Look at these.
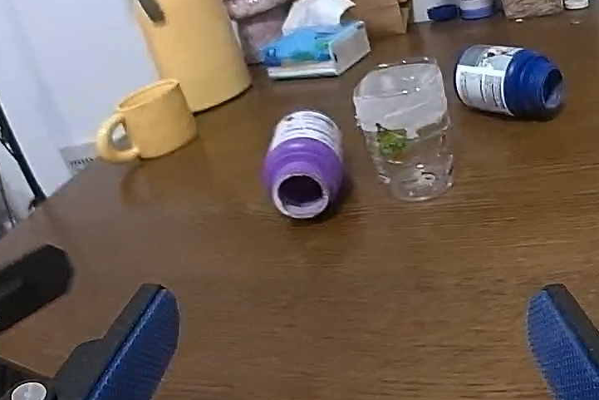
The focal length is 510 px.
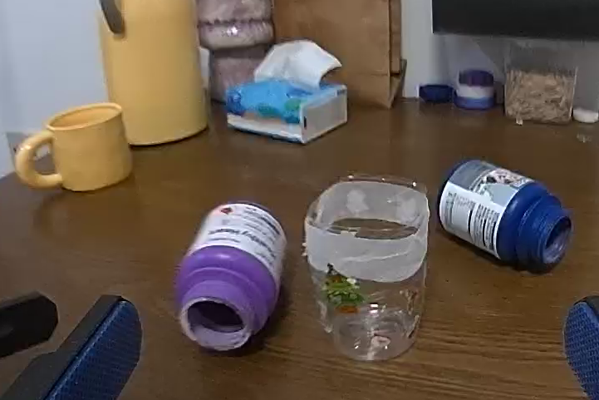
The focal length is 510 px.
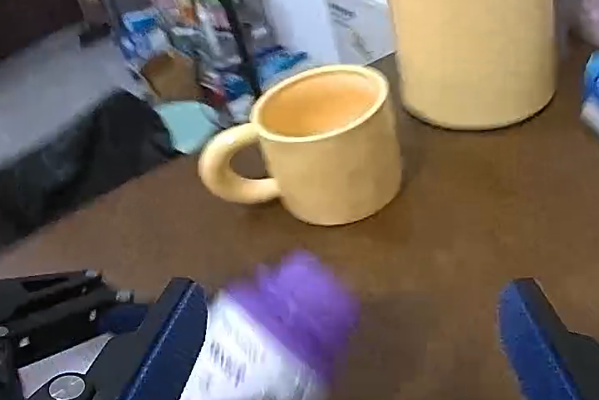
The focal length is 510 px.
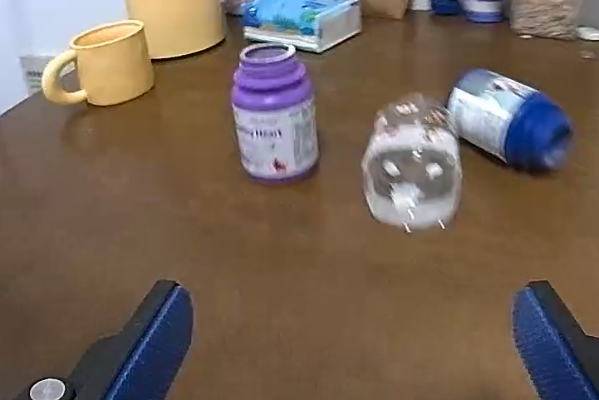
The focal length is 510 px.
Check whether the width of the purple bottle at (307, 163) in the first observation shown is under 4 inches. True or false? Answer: True.
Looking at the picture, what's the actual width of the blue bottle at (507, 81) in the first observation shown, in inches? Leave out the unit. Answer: 2.5
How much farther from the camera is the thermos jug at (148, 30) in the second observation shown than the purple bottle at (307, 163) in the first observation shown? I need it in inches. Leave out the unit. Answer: 8.4
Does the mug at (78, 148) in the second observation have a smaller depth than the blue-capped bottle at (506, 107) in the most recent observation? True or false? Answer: False.
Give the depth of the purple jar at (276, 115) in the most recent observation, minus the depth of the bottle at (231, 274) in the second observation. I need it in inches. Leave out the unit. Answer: 3.6
